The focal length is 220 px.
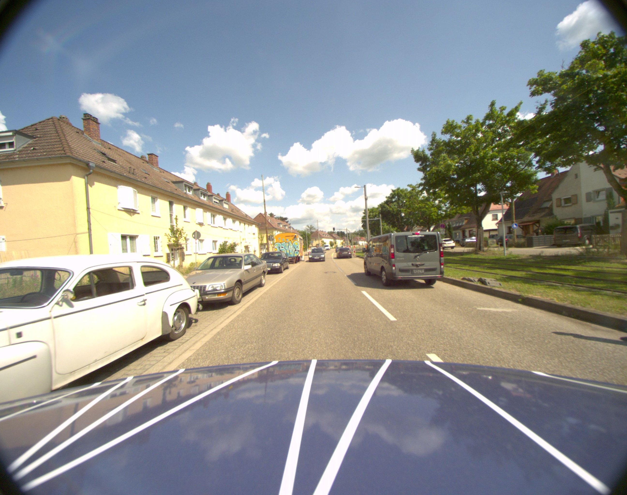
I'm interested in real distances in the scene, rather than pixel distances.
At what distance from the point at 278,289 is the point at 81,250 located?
10357mm

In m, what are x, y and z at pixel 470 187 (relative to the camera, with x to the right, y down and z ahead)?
(14.93, -6.01, 21.16)

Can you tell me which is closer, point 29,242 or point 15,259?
point 15,259

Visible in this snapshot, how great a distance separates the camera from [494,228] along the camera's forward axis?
4057 centimetres

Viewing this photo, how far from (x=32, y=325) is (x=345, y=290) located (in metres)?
7.44

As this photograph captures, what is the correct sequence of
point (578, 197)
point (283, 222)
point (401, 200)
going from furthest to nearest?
point (283, 222), point (401, 200), point (578, 197)

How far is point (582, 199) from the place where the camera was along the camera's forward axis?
24.0 metres

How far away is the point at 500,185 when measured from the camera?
22.2 metres

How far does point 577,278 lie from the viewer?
827cm

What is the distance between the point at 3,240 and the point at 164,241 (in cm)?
696

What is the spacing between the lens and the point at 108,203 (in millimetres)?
12412

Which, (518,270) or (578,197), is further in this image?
(578,197)

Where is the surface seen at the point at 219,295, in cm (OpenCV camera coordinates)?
(-242, 115, 562)

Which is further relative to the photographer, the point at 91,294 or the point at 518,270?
the point at 518,270

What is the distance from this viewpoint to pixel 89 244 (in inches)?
441

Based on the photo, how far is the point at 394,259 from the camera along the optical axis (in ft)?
22.5

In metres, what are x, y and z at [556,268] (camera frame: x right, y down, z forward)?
(11.78, 0.89, 10.75)

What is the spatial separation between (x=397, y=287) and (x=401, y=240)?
4.71 feet

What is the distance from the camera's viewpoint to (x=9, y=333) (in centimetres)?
192

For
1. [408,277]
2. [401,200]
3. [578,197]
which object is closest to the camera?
[408,277]

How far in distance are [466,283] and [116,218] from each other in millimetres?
17859

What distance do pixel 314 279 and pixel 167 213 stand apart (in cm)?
1333

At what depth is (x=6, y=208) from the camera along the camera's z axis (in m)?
10.9
